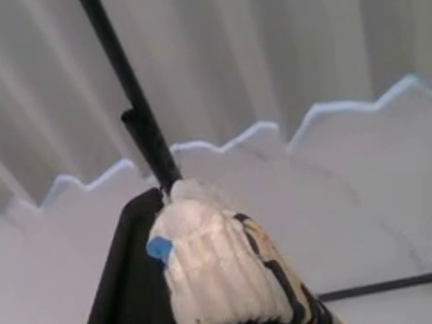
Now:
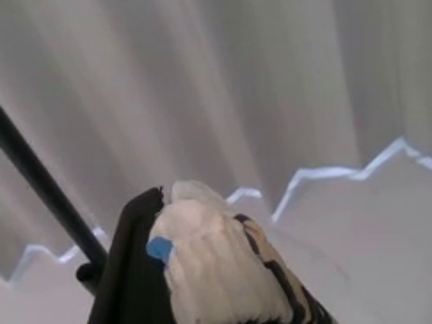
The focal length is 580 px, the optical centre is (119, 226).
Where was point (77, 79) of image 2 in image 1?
[114, 4]
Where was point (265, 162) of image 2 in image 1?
[285, 97]
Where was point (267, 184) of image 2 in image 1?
[285, 115]
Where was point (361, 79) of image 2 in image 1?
[374, 8]
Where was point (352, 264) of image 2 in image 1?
[361, 183]
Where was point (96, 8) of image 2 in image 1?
out of view
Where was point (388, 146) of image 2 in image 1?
[399, 81]
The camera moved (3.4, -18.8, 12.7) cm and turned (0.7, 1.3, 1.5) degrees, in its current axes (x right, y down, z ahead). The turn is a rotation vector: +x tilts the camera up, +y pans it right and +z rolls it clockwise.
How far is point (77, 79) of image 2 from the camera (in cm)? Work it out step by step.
Same point in image 1: (114, 4)
Lens distortion: small
Without the rotation = (114, 4) rotated by (-0.7, -1.3, -1.5) degrees = (95, 12)
Parallax in y = 12 - 79 = -67 px
Pixels from centre = 12 - 226 = -214 px
Depth = (focal length * move down - pixels from centre * move ahead) / parallax = (580 * (-18.8) - (-214) * 12.7) / (-67) = (-10904 - (-2717.8)) / (-67) = -8186.2 / (-67) = 122.2 cm
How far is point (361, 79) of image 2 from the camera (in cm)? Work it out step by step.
Same point in image 1: (374, 8)
Lens distortion: small
Without the rotation = (374, 8) rotated by (-0.7, -1.3, -1.5) degrees = (352, 12)
Parallax in y = 12 - 79 = -67 px
Pixels from centre = 12 - 226 = -214 px
Depth = (focal length * move down - pixels from centre * move ahead) / parallax = (580 * (-18.8) - (-214) * 12.7) / (-67) = (-10904 - (-2717.8)) / (-67) = -8186.2 / (-67) = 122.2 cm
